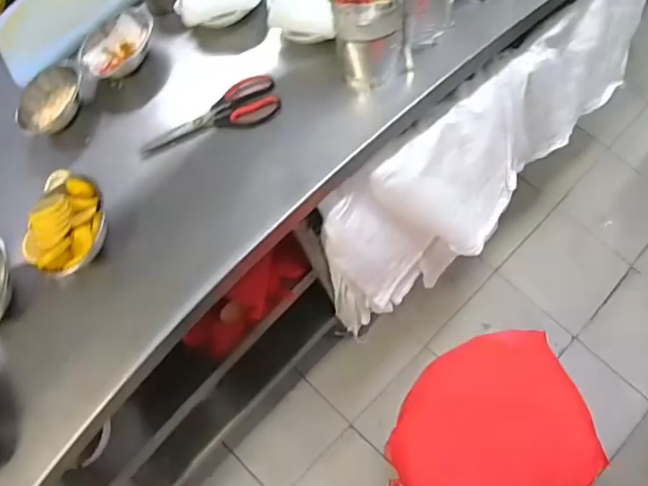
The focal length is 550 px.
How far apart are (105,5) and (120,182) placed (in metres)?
0.387

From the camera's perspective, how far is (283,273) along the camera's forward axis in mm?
1043

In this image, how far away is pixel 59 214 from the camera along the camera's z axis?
0.723m

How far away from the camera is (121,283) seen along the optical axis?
2.554 feet

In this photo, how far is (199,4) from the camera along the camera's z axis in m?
0.890

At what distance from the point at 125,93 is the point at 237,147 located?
282mm

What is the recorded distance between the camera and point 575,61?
1.108 m

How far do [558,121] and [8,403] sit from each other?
4.131ft

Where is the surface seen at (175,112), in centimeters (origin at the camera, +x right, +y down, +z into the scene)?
(-24.9, -21.0, 85.9)

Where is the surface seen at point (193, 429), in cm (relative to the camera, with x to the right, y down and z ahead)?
(-35.4, 47.0, 134.6)

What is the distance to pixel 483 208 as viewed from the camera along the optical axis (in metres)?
1.058

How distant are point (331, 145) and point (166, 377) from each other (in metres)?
0.537

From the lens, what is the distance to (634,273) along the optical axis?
4.694 ft

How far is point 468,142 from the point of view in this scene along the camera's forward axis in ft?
3.176

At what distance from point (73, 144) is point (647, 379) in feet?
4.927

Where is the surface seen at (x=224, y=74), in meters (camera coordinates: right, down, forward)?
(-0.175, -0.280, 0.886)

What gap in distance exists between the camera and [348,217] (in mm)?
890
